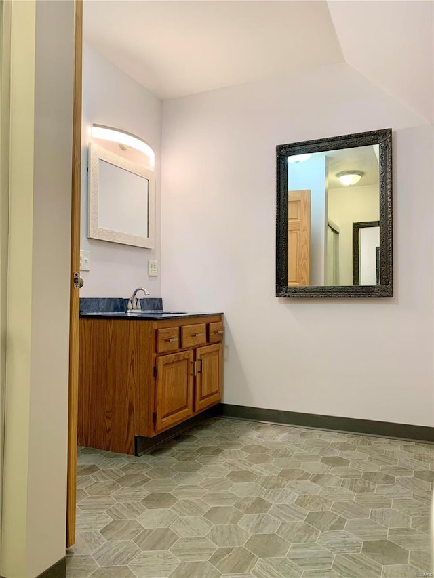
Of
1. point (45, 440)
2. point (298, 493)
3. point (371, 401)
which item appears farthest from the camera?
point (371, 401)

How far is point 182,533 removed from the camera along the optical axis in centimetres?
167

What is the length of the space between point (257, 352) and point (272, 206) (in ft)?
3.50

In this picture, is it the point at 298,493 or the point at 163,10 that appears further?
the point at 163,10

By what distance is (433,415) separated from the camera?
2.74 meters

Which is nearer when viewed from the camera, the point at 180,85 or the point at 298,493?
the point at 298,493

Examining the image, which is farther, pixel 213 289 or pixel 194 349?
pixel 213 289

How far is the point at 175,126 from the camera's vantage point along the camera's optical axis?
356 cm

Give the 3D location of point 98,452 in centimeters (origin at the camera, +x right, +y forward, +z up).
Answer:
(-68, 254, -94)

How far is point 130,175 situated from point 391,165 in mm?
1784

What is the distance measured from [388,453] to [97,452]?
1663 mm

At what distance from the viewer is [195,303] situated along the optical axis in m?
3.46

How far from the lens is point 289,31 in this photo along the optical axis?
265 cm

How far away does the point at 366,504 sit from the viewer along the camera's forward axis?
1908 mm

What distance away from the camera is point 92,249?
9.37ft

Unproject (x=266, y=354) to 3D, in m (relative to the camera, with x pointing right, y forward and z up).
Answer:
(0.36, 3.20, -0.48)

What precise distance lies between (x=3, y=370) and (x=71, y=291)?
0.33 m

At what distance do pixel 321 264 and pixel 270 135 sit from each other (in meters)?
1.03

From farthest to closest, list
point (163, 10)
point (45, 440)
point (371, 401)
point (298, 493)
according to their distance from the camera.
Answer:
1. point (371, 401)
2. point (163, 10)
3. point (298, 493)
4. point (45, 440)

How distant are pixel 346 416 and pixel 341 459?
21.7 inches

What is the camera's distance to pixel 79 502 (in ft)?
6.31

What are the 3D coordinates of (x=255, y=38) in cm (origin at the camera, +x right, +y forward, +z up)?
(24, 273, 154)

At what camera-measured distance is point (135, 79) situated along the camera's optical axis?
326 centimetres
